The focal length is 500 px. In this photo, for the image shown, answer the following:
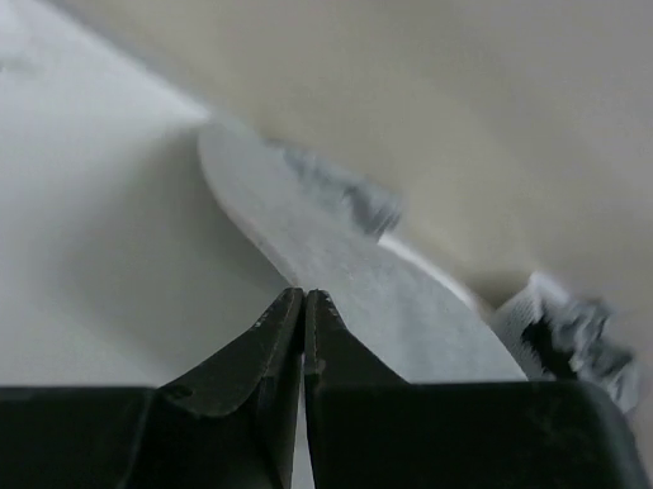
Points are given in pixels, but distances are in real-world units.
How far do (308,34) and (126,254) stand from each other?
1.016ft

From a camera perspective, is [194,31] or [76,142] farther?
[194,31]

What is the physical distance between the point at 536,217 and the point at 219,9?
53.1 cm

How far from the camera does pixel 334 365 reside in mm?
88

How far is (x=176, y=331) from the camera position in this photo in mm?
464

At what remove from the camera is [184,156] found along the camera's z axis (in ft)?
1.843

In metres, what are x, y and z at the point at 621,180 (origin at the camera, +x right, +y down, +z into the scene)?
(0.402, -0.087, 0.673)

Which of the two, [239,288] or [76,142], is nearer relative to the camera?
[76,142]

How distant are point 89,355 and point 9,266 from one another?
0.311 ft

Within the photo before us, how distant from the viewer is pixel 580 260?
82.3cm

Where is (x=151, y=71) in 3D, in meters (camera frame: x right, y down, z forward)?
(-0.208, -0.205, 0.580)

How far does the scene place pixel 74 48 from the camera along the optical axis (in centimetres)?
51.7

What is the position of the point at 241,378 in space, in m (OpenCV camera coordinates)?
(-0.014, 0.022, 0.083)

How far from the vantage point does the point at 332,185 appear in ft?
2.297

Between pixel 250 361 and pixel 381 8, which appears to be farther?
pixel 381 8

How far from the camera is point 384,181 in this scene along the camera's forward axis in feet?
2.373

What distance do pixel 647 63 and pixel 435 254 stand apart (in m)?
0.404

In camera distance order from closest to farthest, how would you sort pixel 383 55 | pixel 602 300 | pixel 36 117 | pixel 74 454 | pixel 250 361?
pixel 74 454 < pixel 250 361 < pixel 36 117 < pixel 383 55 < pixel 602 300

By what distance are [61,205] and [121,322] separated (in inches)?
4.65

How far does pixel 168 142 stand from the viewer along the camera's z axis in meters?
0.552

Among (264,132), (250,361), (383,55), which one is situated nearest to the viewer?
(250,361)

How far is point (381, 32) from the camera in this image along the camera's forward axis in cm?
54.2

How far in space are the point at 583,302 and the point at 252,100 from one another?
69.6cm
